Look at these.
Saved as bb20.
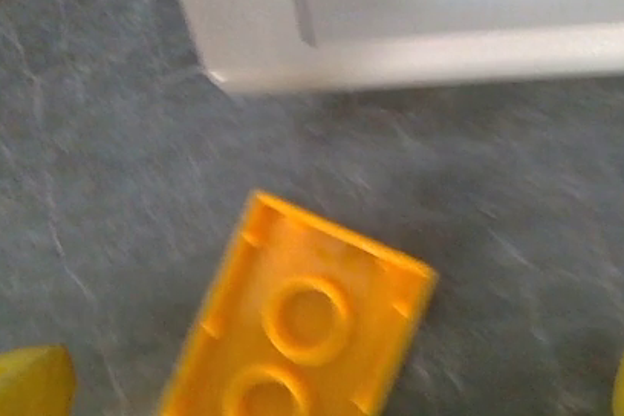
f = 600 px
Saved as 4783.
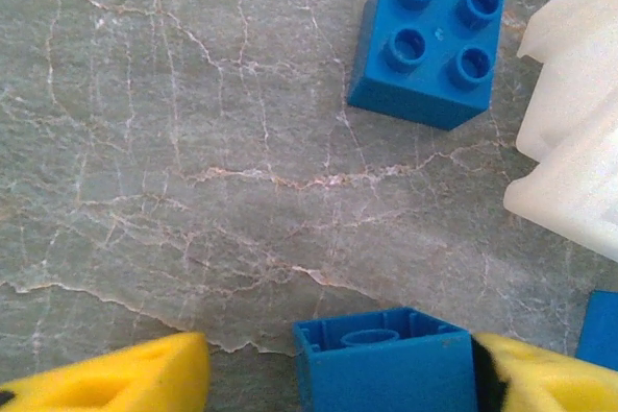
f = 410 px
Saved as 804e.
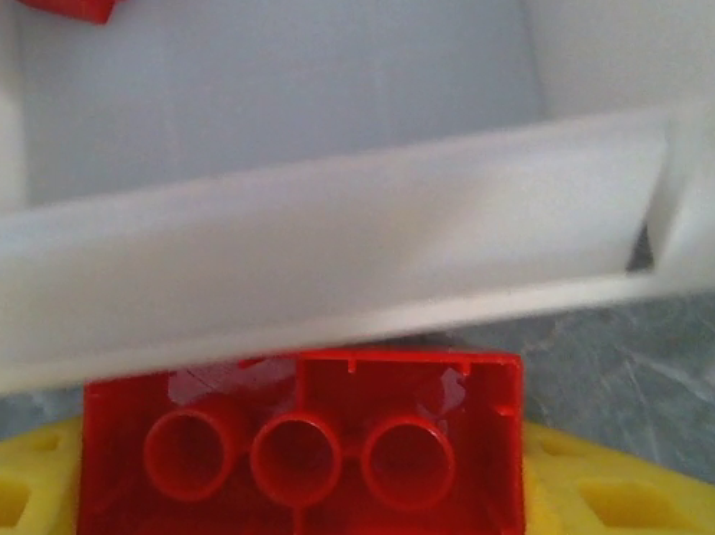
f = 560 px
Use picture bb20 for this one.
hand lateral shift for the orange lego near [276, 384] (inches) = 0.5 to the left
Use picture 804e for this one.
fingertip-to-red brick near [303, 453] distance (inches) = 0.4
